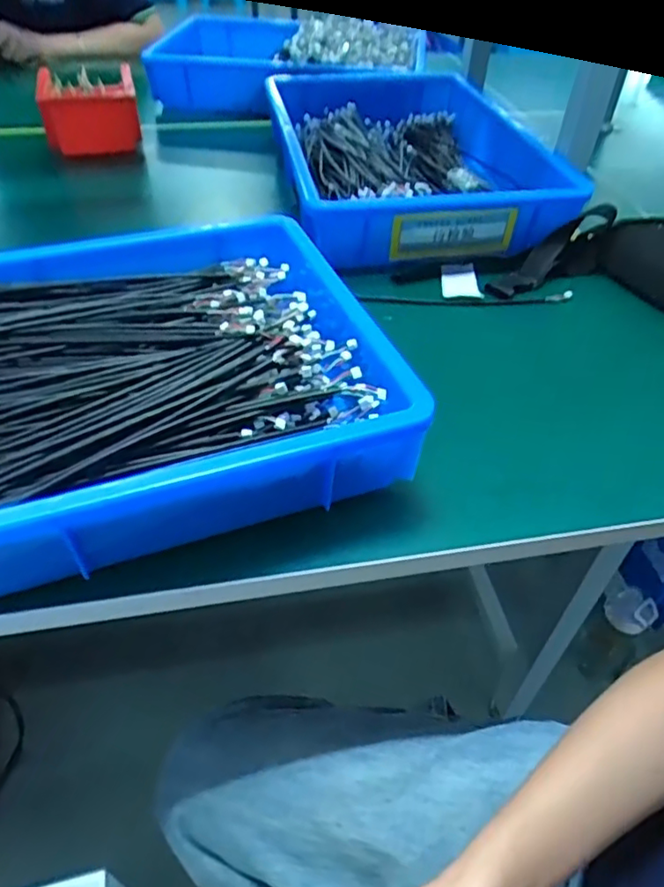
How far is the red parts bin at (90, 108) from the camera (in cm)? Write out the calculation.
Endpoints: (38, 110), (138, 110)
Real size ~ 14.5 cm
Apparent size = 138 - 38 = 100 px
Focal length ~ 610 px
Distance = focal length * real size / apparent size = 610 * 14.5 / 100 = 88.5 cm
